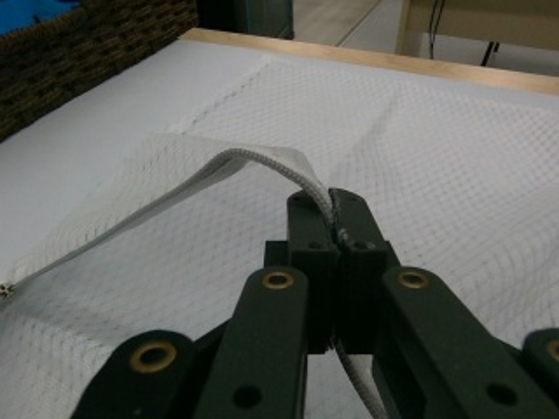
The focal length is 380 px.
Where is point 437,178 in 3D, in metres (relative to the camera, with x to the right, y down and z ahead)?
(0.098, -0.019, 0.229)

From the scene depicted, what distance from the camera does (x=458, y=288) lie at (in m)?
0.172

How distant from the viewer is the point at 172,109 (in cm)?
31.2

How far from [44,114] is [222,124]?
0.484 feet

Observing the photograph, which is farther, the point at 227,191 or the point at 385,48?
the point at 385,48

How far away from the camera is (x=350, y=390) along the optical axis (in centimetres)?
14.4

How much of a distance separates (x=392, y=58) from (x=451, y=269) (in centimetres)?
27.6

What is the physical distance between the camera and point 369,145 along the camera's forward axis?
25.9 cm

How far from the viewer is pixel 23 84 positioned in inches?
11.52

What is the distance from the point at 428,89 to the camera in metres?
0.309

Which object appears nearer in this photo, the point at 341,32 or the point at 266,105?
the point at 266,105

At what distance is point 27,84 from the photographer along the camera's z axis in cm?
29.5

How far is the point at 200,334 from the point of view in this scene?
0.551 ft

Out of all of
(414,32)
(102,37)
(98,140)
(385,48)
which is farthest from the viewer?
(385,48)

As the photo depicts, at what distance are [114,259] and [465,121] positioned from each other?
0.252 meters

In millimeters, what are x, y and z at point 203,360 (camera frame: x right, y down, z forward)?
(-12, 25, 63)
